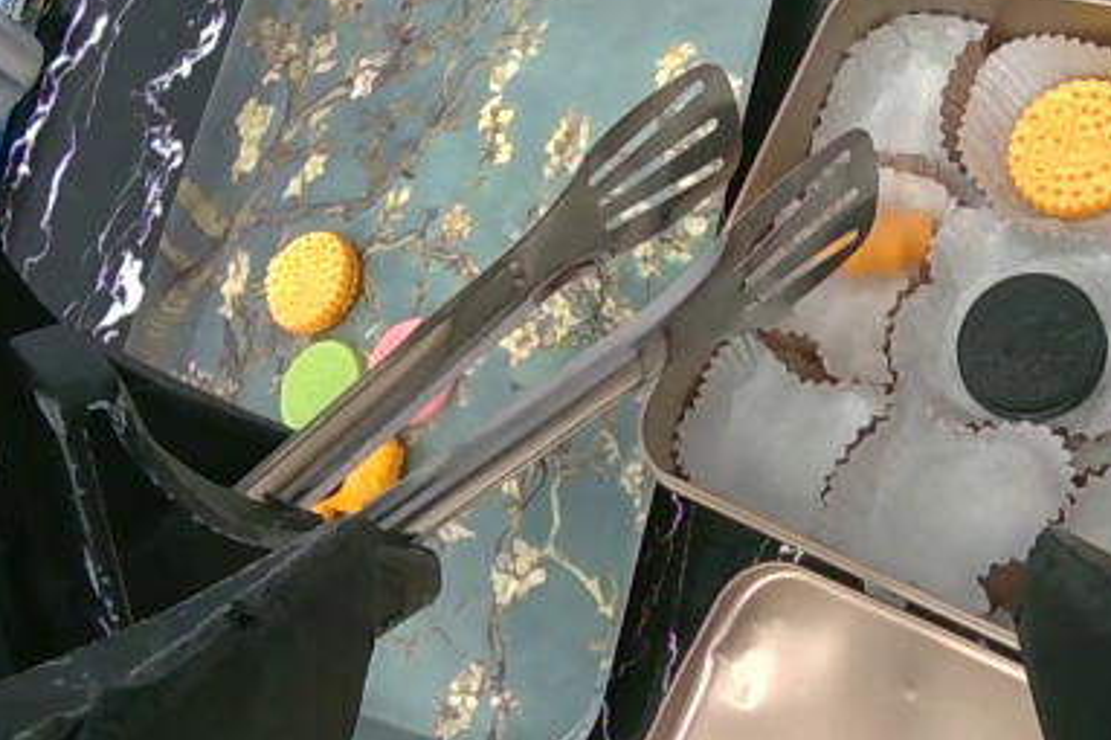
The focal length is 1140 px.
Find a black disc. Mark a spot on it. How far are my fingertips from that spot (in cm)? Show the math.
Where the fingertips would meet: pixel (685, 555), depth ~ 14.9 cm
Black disc: pixel (1031, 338), depth ~ 35.7 cm
Forward = object depth - fingertip depth = 35.7 - 14.9 = 20.8 cm
Right of the fingertips ~ 10.6 cm
Down from the fingertips ~ -4.1 cm
Distance = sqrt(forward**2 + right**2 + down**2) = sqrt(20.8**2 + 10.6**2 + (-4.1)**2) = 23.7 cm
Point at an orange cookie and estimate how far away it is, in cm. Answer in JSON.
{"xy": [1083, 140], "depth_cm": 36.6}
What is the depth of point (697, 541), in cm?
40.5
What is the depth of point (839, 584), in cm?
37.3
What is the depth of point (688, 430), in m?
0.38
